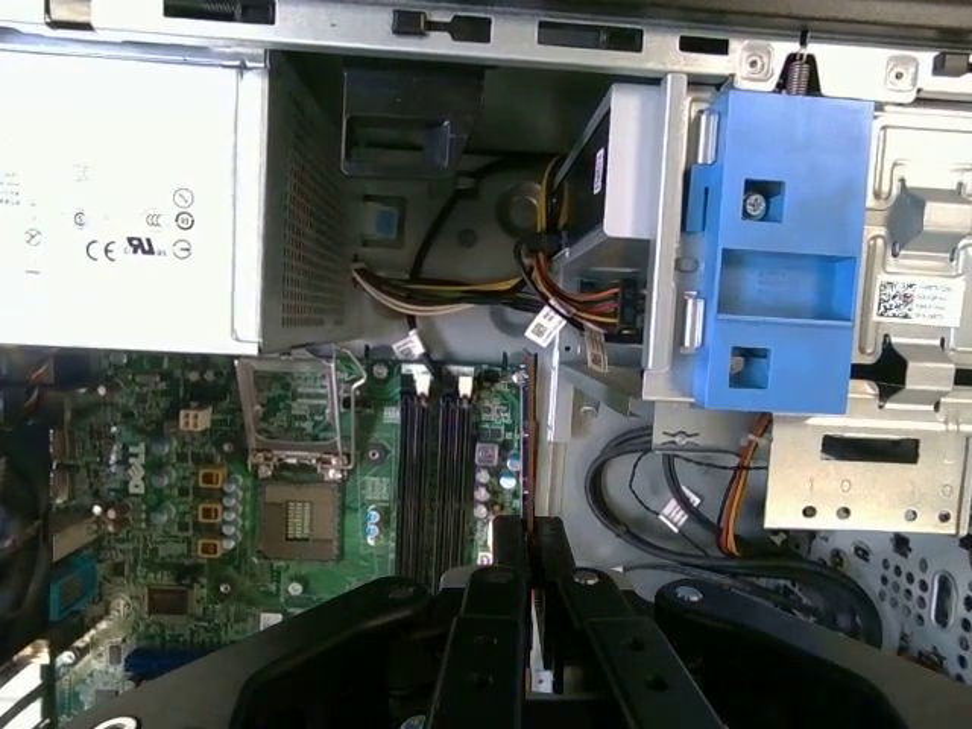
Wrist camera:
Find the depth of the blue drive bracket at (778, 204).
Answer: 0.155 m
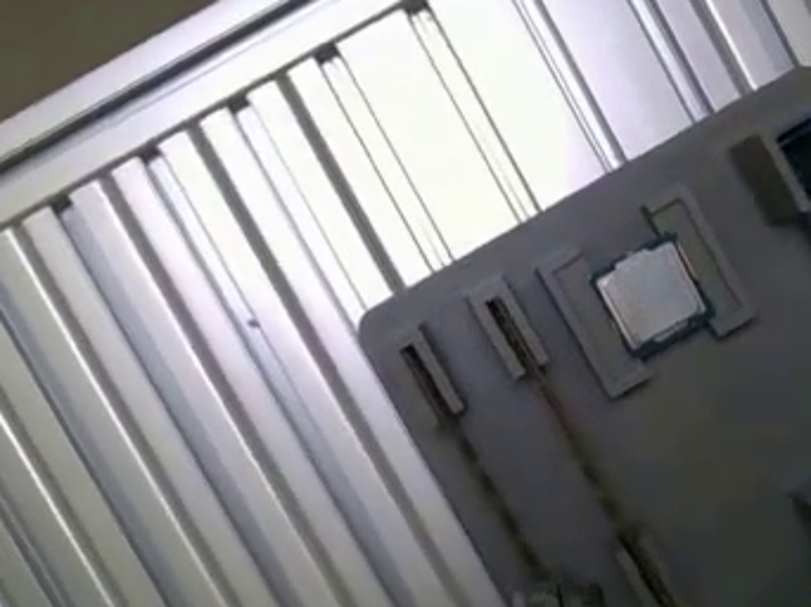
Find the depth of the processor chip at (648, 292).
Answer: 0.352 m
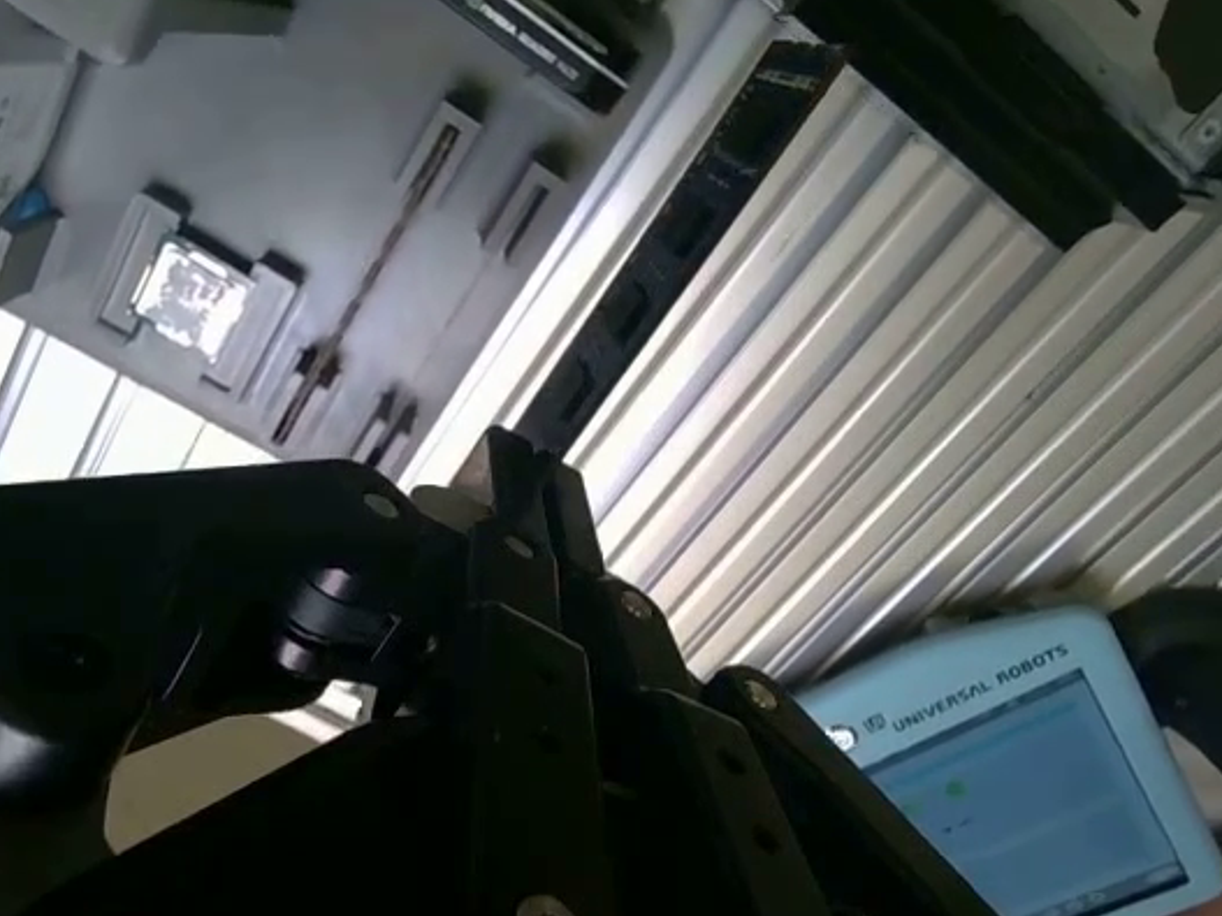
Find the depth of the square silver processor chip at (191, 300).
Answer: 0.340 m
